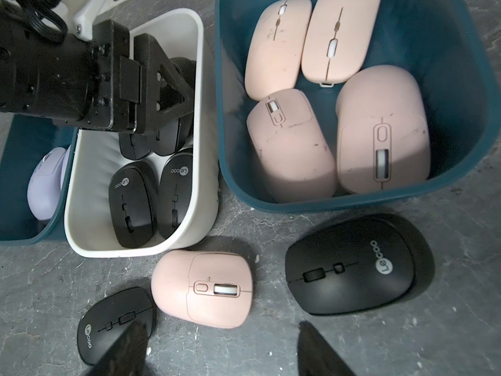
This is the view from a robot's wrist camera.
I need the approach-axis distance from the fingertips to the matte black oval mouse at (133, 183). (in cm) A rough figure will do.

~19 centimeters

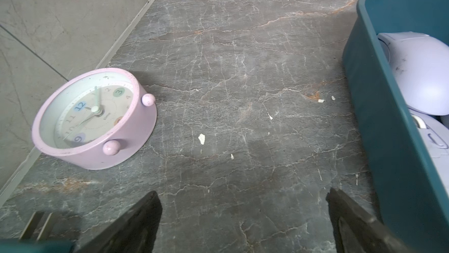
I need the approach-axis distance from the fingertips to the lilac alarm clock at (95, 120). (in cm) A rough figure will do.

~7 centimeters

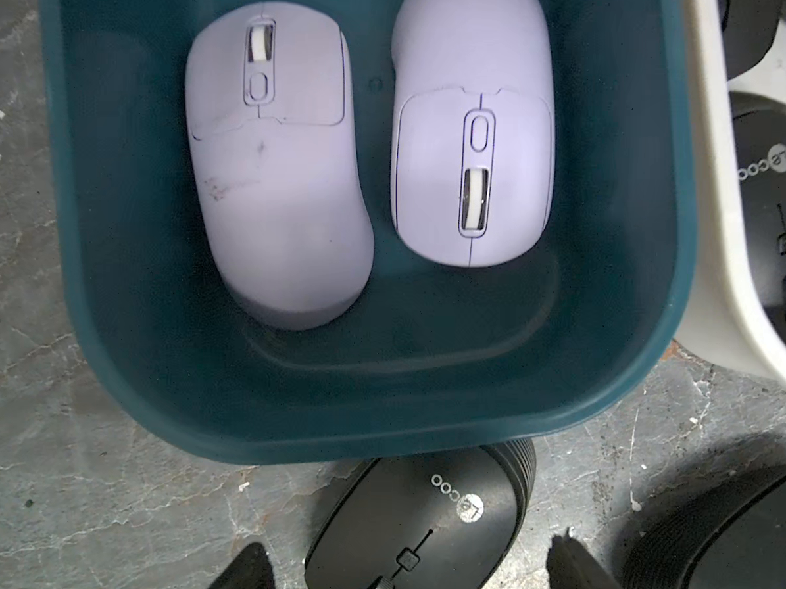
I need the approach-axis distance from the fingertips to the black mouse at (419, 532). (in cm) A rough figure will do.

~4 centimeters

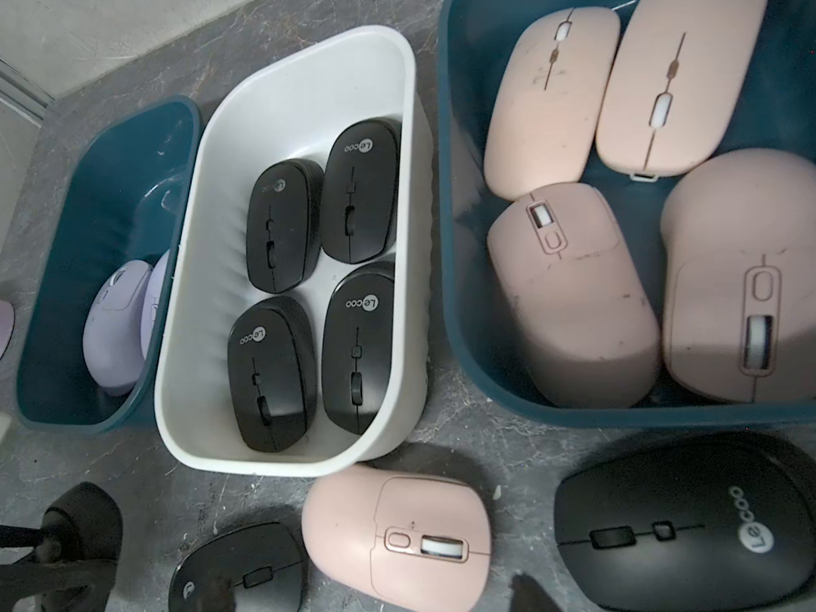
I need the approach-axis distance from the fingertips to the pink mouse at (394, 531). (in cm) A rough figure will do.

~9 centimeters

